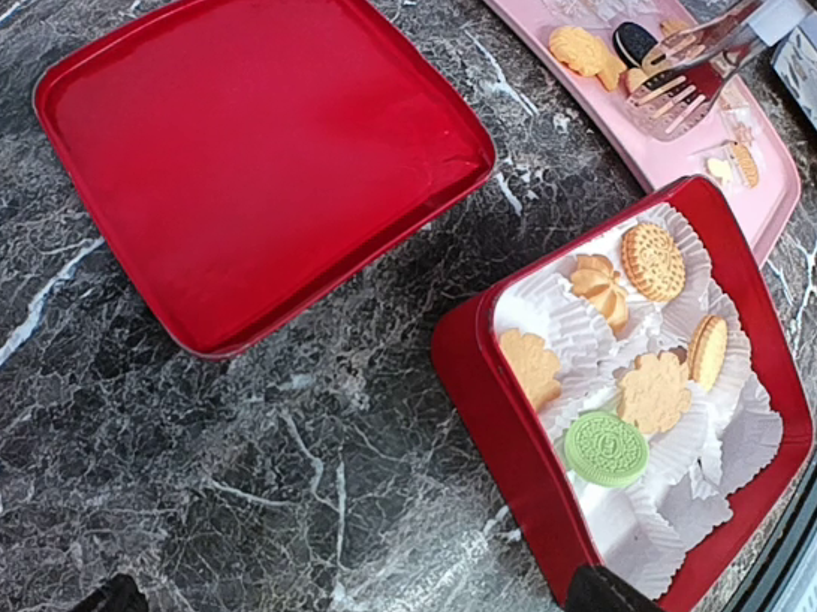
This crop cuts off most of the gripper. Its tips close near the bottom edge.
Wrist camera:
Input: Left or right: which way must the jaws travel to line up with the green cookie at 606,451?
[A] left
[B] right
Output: B
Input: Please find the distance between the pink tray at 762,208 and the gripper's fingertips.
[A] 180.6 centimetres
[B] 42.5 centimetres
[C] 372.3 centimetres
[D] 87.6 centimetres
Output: B
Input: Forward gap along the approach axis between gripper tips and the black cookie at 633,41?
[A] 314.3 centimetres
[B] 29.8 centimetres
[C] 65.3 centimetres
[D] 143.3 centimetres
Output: B
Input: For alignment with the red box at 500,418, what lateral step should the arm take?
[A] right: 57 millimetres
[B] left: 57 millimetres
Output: A
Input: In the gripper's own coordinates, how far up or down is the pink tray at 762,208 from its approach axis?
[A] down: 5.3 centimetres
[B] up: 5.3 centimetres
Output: B
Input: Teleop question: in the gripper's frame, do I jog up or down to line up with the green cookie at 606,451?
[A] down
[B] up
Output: A
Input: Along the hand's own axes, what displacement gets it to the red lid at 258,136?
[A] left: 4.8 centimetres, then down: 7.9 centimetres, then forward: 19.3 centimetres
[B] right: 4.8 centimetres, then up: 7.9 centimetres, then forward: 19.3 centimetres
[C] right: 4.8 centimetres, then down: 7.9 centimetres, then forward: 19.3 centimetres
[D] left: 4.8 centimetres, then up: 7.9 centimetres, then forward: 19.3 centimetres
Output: D
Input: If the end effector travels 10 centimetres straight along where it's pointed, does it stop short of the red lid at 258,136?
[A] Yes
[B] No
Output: A
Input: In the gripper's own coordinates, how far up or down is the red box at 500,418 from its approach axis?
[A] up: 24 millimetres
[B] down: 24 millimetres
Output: B
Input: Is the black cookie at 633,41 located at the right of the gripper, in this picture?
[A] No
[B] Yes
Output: B
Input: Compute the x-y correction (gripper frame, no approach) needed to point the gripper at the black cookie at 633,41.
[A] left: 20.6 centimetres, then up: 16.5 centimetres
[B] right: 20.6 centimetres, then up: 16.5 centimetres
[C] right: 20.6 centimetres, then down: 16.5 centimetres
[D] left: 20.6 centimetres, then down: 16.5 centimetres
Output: B
